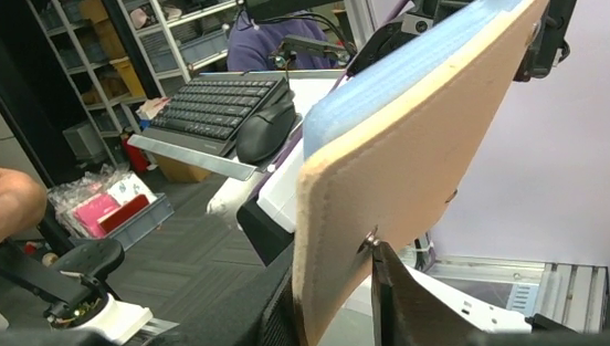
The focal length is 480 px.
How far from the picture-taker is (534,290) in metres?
0.68

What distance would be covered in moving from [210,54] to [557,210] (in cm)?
407.9

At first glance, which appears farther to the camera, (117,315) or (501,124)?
(117,315)

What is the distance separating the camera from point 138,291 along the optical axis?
2775mm

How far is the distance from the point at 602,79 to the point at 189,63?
4.04m

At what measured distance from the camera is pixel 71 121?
4368mm

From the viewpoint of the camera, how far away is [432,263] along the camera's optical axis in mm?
825

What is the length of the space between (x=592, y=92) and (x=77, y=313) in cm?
89.2

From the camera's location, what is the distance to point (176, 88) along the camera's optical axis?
4.33 m

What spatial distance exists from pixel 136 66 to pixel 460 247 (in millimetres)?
4006

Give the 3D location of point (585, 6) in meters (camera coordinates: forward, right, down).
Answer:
(0.537, 0.335, -0.200)

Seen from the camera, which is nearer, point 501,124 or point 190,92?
point 501,124

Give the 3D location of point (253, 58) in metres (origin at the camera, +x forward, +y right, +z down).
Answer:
(1.414, -0.143, -0.332)

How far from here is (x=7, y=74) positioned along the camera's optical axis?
3.60 metres

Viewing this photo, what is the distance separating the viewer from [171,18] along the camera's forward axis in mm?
4180

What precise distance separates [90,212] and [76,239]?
0.24m

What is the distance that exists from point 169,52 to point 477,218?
12.761 feet

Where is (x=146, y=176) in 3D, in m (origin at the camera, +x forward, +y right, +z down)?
(4.579, -1.443, 0.035)

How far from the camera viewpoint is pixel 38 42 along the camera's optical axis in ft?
13.99

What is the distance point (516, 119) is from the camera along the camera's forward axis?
2.128ft

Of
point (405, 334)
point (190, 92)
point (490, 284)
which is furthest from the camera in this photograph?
point (190, 92)

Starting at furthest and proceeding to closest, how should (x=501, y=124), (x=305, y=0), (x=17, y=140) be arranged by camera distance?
(x=17, y=140) > (x=501, y=124) > (x=305, y=0)

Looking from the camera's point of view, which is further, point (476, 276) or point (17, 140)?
point (17, 140)
